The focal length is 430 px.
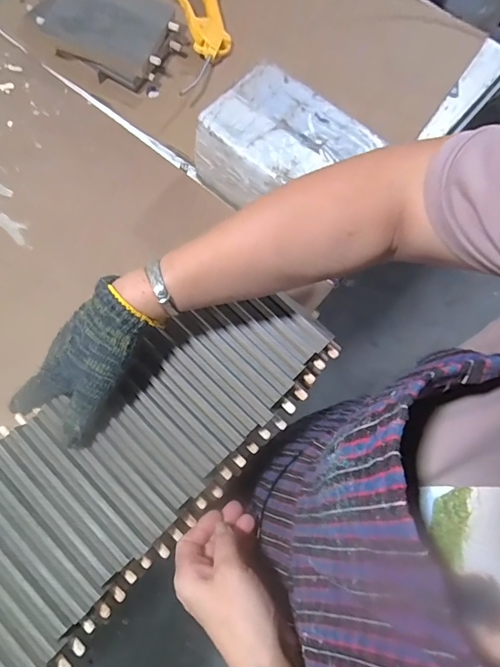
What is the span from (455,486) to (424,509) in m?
0.019

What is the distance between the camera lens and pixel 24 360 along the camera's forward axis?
470 mm

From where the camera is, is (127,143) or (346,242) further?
(127,143)

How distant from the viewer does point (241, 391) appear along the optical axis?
393mm

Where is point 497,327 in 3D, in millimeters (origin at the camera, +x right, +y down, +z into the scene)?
(136, 0, 266)

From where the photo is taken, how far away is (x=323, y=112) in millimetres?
541

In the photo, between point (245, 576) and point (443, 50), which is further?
point (443, 50)

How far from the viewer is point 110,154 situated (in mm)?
580

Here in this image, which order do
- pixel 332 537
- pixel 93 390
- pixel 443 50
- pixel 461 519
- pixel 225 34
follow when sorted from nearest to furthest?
pixel 461 519 → pixel 332 537 → pixel 93 390 → pixel 225 34 → pixel 443 50

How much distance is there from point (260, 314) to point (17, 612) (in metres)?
0.332

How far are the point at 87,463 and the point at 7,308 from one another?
0.817ft

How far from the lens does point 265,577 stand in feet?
1.160

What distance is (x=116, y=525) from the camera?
335 mm

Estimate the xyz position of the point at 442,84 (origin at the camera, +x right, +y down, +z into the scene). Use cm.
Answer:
(30.0, -39.5, 80.4)

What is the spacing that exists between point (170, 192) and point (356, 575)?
0.490 meters

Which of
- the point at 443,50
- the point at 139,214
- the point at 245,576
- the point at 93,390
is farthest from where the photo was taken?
the point at 443,50

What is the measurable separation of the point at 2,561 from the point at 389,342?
1427mm

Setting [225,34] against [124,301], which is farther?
[225,34]

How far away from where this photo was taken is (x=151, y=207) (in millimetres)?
546

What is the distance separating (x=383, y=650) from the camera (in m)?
0.197

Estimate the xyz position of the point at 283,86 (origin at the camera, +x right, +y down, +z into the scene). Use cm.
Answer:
(3.2, -28.2, 54.6)

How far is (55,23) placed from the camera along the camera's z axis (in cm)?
60.8

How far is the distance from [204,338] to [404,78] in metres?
0.651
